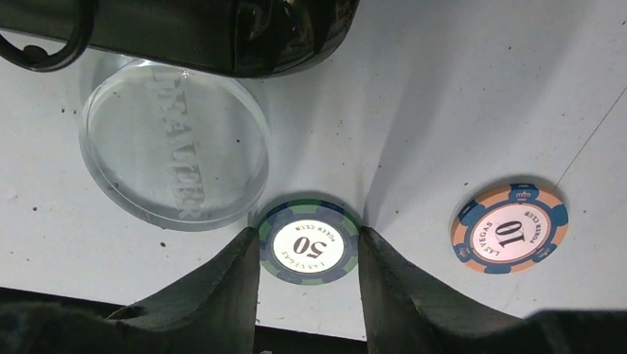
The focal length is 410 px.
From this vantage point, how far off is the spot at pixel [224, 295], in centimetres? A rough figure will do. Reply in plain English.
It's about 9 cm away.

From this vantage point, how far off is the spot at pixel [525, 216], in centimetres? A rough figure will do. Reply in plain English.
It's about 14 cm away.

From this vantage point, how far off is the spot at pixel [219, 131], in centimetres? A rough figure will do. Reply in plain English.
It's about 12 cm away.

